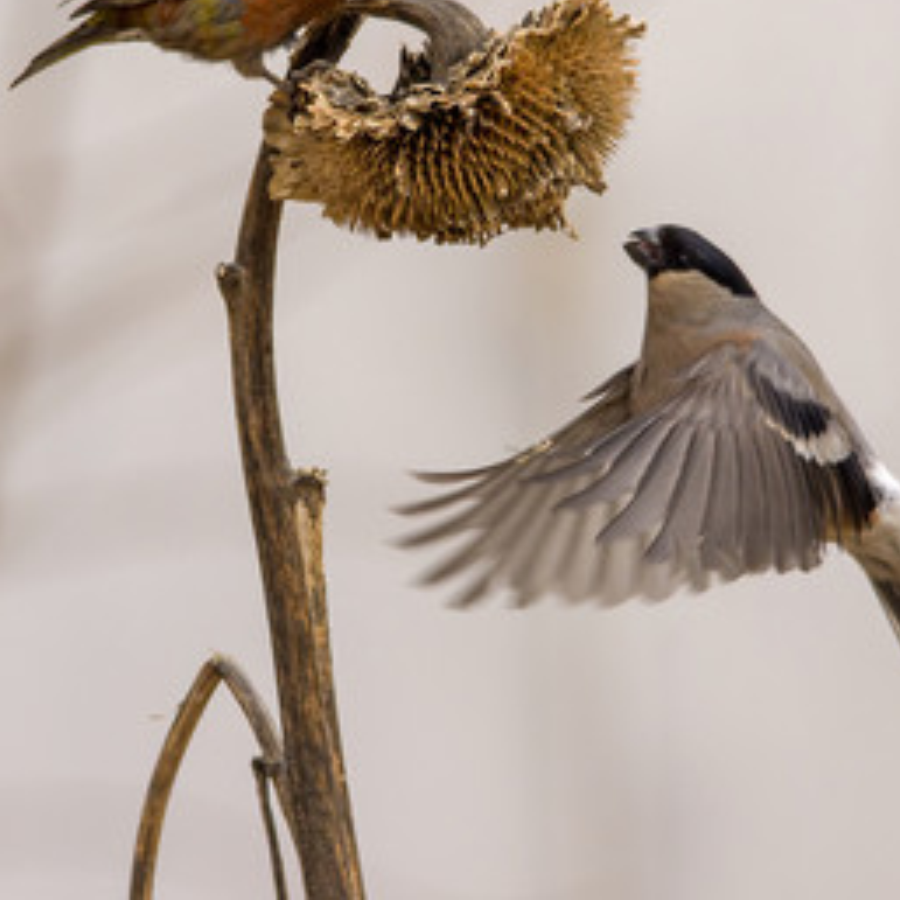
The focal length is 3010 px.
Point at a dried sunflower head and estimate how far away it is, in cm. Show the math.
Pixel: (464, 131)
Opposite edges: (274, 187), (632, 82)
Apparent span = sqrt((632 - 274)**2 + (187 - 82)**2) = 373 px
True span ~ 11.2 cm
Depth = focal length * true span / apparent span = 3010 * 11.2 / 373 = 90.4 cm
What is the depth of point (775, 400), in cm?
111.5
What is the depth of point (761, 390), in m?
1.11
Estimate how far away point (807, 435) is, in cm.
111.0
